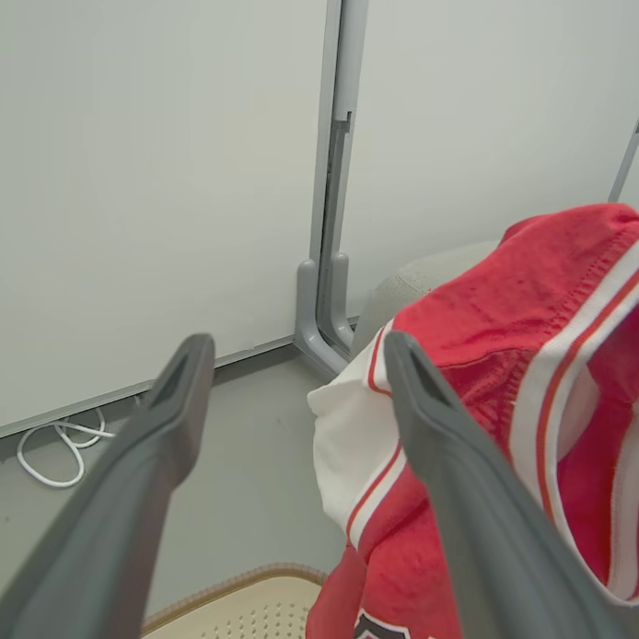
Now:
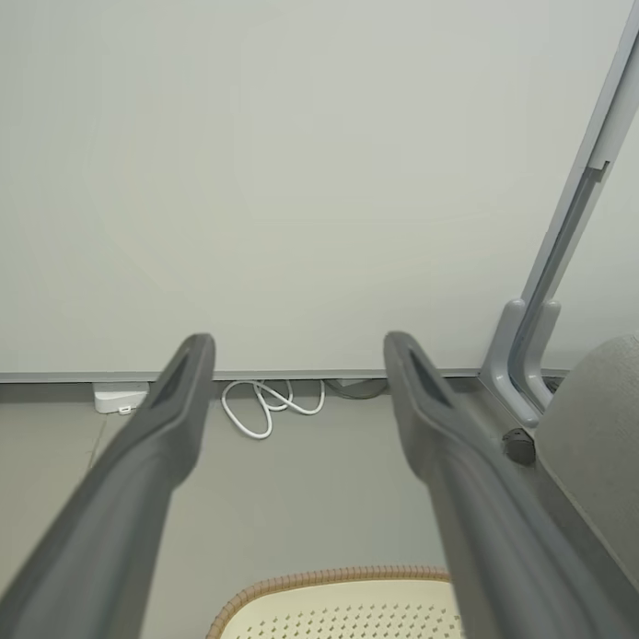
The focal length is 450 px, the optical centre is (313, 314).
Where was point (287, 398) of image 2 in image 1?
[98, 428]
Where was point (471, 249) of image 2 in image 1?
[245, 222]
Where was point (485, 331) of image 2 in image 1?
[287, 299]
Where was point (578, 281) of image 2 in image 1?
[358, 230]
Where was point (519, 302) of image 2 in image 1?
[309, 262]
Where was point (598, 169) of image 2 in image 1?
[344, 121]
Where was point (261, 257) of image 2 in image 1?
[0, 285]
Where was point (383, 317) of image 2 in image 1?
[176, 313]
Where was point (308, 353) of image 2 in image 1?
[104, 373]
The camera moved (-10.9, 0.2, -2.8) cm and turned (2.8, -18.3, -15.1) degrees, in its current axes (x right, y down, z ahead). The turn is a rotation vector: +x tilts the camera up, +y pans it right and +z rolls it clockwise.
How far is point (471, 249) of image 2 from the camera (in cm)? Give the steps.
Match in image 1: (245, 222)
Lens distortion: small
Corrected for the turn = (245, 222) rotated by (-2.8, 18.3, 15.1) degrees = (412, 248)
Disparity in x = 412 - 471 = -59 px
Pixels from centre = 412 - 313 = 99 px
Depth = (focal length * move right - pixels from centre * move ahead) / disparity = (450 * (-10.9) - 99 * (-2.8)) / (-59) = (-4905 - (-277.2)) / (-59) = -4627.8 / (-59) = 78.4 cm
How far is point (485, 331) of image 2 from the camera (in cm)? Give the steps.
Match in image 1: (287, 299)
Lens distortion: small
Corrected for the turn = (287, 299) rotated by (-2.8, 18.3, 15.1) degrees = (434, 334)
Disparity in x = 434 - 485 = -51 px
Pixels from centre = 434 - 313 = 121 px
Depth = (focal length * move right - pixels from centre * move ahead) / disparity = (450 * (-10.9) - 121 * (-2.8)) / (-51) = (-4905 - (-338.8)) / (-51) = -4566.2 / (-51) = 89.5 cm
